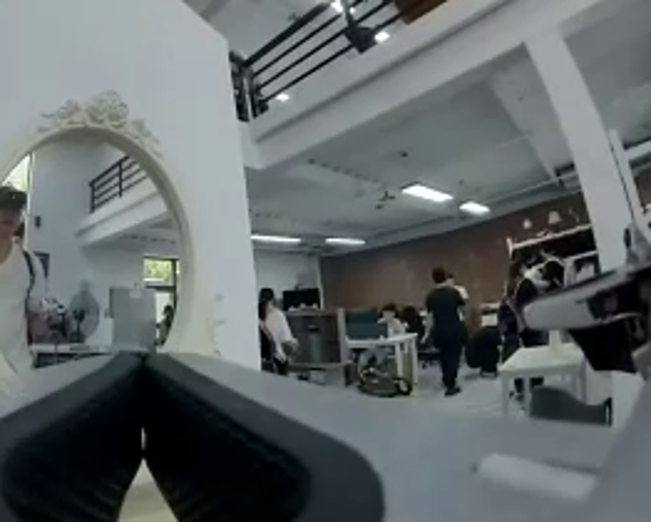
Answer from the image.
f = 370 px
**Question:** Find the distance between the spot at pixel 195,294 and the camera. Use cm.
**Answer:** 85.1 centimeters

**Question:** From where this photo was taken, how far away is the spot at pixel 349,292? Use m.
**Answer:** 7.106 meters

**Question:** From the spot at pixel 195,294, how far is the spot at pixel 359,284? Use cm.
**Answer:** 635.5 centimeters

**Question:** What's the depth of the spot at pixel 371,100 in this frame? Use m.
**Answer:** 2.893 meters

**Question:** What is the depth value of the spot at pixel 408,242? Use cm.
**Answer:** 733.9 centimeters

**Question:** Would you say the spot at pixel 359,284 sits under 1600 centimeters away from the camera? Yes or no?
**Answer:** yes

